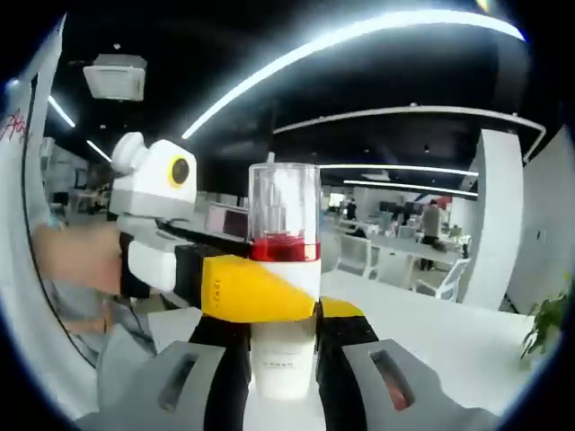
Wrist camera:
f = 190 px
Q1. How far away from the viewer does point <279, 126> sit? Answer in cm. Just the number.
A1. 375

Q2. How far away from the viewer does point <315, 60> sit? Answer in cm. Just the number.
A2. 178

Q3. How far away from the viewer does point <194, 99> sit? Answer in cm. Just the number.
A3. 246

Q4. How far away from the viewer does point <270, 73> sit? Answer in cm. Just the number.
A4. 162

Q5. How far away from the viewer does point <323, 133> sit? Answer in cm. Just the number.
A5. 398

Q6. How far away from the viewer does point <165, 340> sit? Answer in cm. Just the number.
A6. 40

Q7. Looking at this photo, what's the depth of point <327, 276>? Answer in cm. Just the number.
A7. 115

